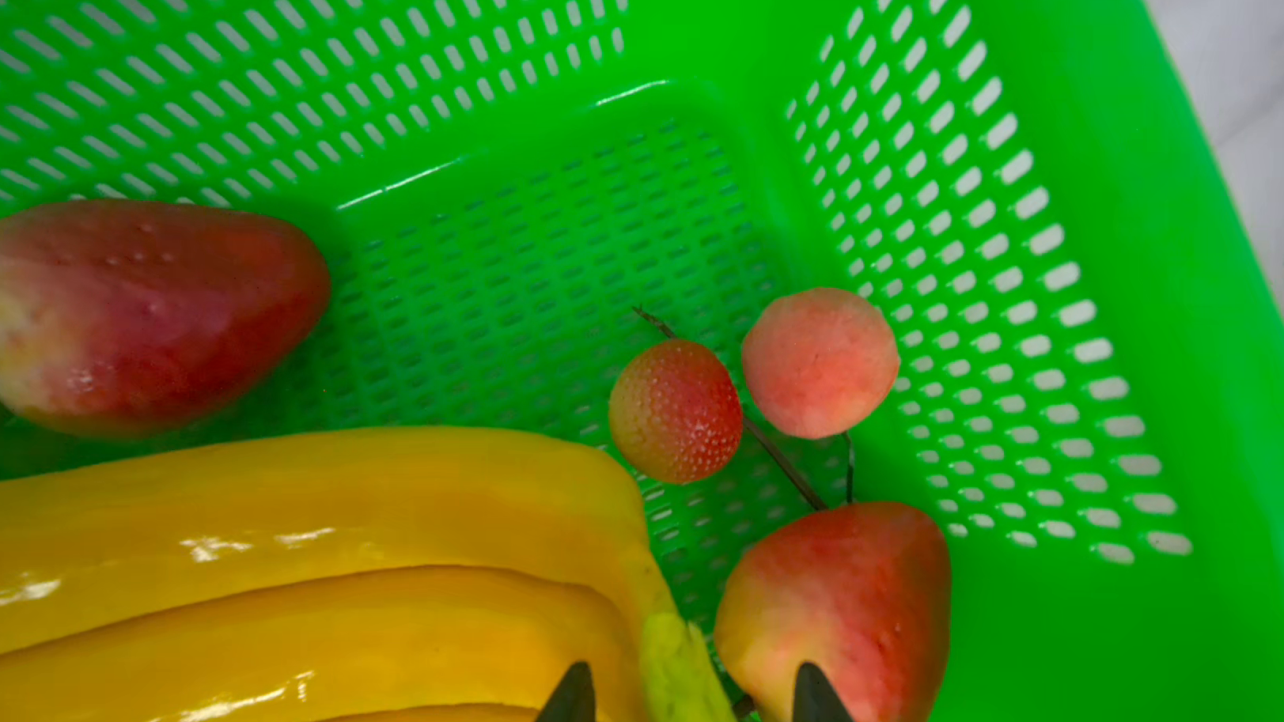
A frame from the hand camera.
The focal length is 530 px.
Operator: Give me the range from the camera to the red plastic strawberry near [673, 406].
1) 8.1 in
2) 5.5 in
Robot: 2
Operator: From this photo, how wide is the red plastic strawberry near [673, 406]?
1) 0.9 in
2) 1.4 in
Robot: 2
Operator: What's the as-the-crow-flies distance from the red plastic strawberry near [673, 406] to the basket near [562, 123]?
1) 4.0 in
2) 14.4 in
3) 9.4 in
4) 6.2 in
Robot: 1
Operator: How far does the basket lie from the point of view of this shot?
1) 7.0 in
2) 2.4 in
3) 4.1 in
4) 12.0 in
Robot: 1
